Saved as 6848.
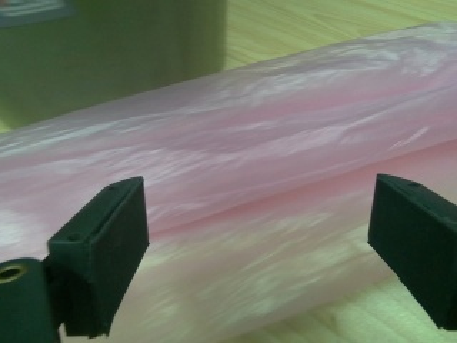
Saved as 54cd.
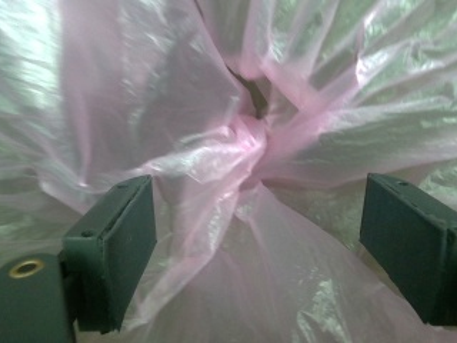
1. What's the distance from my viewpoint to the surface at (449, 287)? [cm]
6.5 cm
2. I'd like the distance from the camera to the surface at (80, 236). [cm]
6.3 cm
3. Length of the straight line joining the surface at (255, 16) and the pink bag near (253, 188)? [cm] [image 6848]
18.2 cm
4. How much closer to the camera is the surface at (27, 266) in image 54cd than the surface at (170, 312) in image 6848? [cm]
5.8 cm
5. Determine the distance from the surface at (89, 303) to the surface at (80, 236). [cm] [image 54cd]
1.5 cm
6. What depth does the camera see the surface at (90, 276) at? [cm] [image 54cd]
6.4 cm
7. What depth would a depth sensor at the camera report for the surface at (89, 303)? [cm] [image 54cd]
6.5 cm
